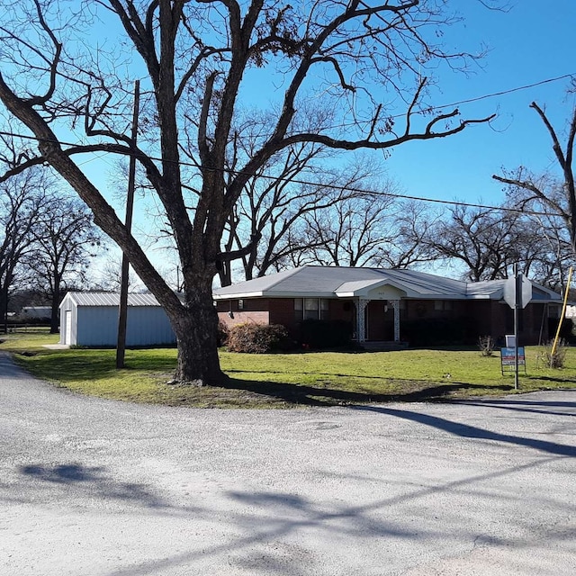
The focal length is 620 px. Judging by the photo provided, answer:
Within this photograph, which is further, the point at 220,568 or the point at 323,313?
the point at 323,313

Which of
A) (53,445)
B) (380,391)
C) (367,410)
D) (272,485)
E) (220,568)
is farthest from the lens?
(380,391)

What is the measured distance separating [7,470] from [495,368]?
15307 mm

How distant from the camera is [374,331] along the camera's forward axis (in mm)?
30734

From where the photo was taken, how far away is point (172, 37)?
46.8 feet

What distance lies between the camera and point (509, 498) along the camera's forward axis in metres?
5.82

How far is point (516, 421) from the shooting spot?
9844 mm

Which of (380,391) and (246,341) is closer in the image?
(380,391)

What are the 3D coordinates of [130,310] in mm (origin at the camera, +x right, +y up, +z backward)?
(-8716, -1224, -34219)

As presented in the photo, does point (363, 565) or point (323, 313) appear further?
point (323, 313)

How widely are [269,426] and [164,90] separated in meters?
8.70

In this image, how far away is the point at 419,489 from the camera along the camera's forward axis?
241 inches

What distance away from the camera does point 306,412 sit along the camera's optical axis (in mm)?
11086

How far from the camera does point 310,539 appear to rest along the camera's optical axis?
4.78 metres

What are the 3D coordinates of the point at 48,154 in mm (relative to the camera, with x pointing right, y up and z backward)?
(-5133, 2860, -13195)

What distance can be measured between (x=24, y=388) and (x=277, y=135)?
28.3 feet

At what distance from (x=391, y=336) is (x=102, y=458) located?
24562 millimetres

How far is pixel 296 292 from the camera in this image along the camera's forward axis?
93.0 feet

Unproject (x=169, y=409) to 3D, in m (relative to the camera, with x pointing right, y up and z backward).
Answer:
(-2.22, -2.27, -11.58)

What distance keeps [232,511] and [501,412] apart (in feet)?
22.3

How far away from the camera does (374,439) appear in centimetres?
855

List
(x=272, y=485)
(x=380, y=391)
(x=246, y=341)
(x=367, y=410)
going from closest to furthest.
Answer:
(x=272, y=485) < (x=367, y=410) < (x=380, y=391) < (x=246, y=341)

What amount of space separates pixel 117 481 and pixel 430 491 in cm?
321
